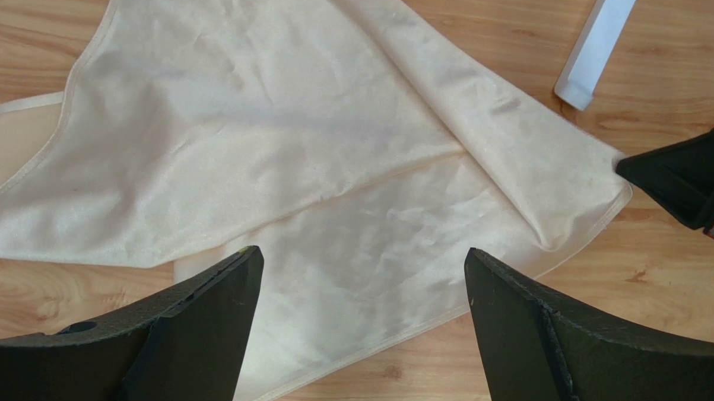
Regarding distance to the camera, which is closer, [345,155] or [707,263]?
[345,155]

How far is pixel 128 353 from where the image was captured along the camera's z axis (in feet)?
0.217

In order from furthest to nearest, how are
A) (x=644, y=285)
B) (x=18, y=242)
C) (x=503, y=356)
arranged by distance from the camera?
(x=644, y=285) > (x=18, y=242) > (x=503, y=356)

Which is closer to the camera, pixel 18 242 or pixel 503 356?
pixel 503 356

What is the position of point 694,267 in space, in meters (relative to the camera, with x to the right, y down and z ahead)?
(0.347, 0.069, 0.383)

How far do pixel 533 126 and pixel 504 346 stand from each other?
289mm

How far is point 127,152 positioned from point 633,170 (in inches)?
16.14

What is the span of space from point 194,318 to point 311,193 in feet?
0.816

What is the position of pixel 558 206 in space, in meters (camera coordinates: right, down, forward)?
(0.187, 0.005, 0.352)

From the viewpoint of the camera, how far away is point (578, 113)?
1.251 feet

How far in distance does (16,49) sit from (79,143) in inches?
3.56

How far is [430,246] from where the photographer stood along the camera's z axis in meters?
0.348

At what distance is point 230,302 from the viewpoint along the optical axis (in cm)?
11.5

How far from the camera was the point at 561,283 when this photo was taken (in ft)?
1.186

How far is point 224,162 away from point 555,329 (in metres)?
0.302

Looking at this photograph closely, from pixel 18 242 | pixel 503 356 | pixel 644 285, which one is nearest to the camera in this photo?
pixel 503 356

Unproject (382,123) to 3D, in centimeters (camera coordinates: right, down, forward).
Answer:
(2.3, -7.0, 35.2)

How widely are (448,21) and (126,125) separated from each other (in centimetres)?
30.5

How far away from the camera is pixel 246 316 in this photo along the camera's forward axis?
0.131 meters

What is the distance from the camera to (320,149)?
1.123 ft

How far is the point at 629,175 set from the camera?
0.302 metres

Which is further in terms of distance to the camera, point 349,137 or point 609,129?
point 609,129

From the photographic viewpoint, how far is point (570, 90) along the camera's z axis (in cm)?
35.4
